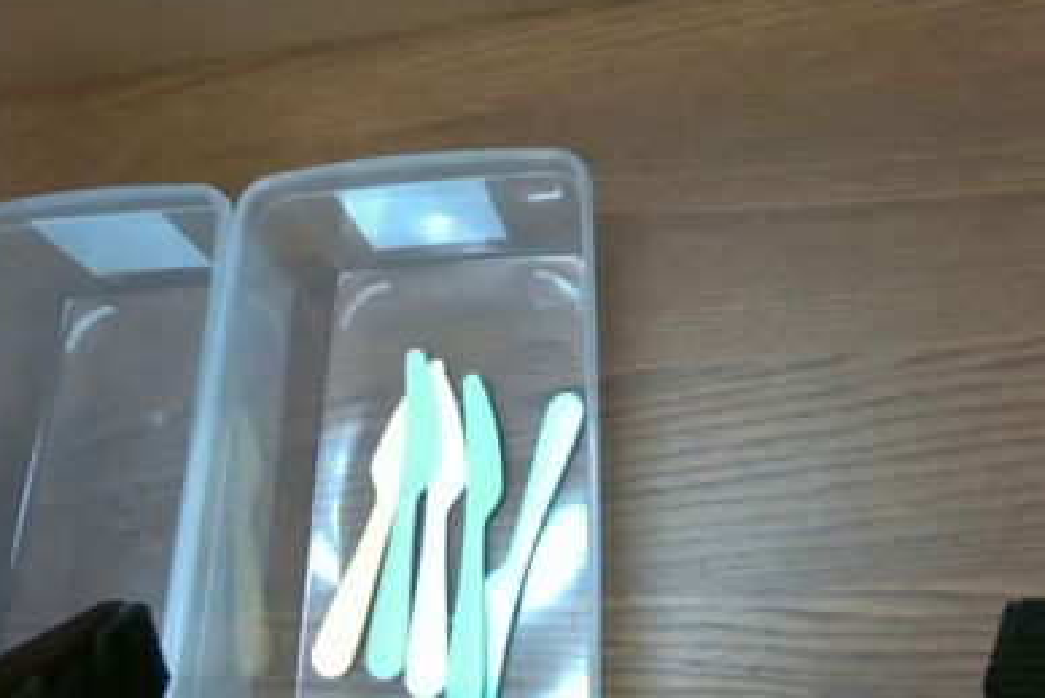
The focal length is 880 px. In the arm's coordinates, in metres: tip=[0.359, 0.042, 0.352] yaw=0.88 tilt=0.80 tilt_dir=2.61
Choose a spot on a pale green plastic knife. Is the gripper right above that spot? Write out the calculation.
Pale green plastic knife: at (389, 629)
Spot straight below the gripper: (683, 641)
Gap right in the picture ≈ -0.152 m
Gap up in the picture ≈ 0.003 m
Picture right, in the arm's axes = (cos(yaw), sin(yaw)) = (cos(0.88), sin(0.88)) = (0.637, 0.771)
Picture up, in the arm's axes = (-sin(yaw), cos(yaw)) = (-0.771, 0.637)
Move = gap right * picture right + gap up * picture up = -0.152 * (0.637, 0.771) + 0.003 * (-0.771, 0.637) = (-0.099, -0.115) m
Target = tip + move = (0.359, 0.042) + (-0.099, -0.115) = (0.260, -0.073) m
Distance to move = sqrt((-0.099)^2 + (-0.115)^2) = 0.152 m
Lined up (within 0.02 m)? 0.152 >= 0.02, so no
